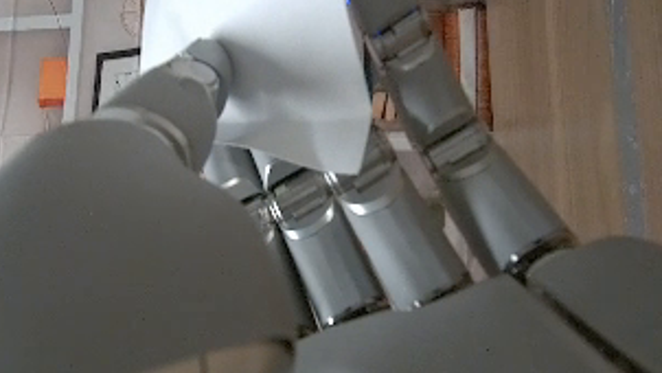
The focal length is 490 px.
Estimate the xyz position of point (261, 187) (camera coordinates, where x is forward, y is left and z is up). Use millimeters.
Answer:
(128, 19, 0)

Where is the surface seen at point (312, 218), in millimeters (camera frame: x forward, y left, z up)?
(123, 5, -7)

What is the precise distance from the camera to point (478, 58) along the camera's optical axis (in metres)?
0.575

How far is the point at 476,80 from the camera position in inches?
22.47

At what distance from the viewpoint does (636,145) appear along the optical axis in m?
0.283

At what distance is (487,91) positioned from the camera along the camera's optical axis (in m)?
0.568

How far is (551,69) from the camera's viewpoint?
395 mm

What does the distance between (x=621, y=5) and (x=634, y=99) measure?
0.050 m

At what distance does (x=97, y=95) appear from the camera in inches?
23.83

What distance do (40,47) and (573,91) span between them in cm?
63.0

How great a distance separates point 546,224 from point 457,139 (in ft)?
0.081

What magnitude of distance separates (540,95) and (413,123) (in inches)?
13.28

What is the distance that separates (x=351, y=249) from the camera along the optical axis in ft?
0.395

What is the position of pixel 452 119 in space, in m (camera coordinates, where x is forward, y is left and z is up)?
(0.114, -0.027, 0.014)

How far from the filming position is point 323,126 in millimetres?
112

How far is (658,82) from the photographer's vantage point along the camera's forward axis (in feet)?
0.857
